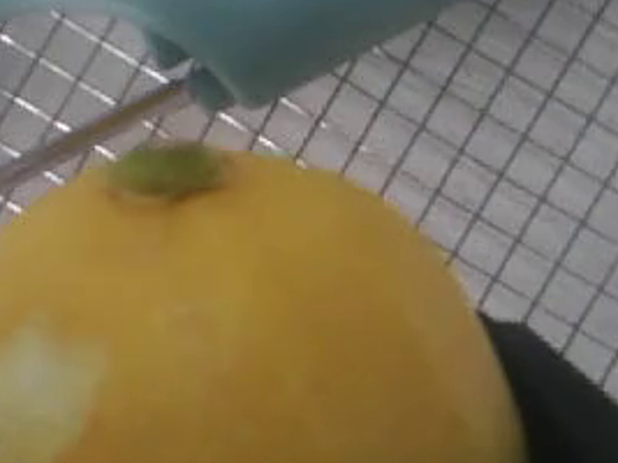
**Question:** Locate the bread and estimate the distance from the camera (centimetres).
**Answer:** No bread visible

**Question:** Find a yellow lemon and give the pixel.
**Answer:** (209, 452)

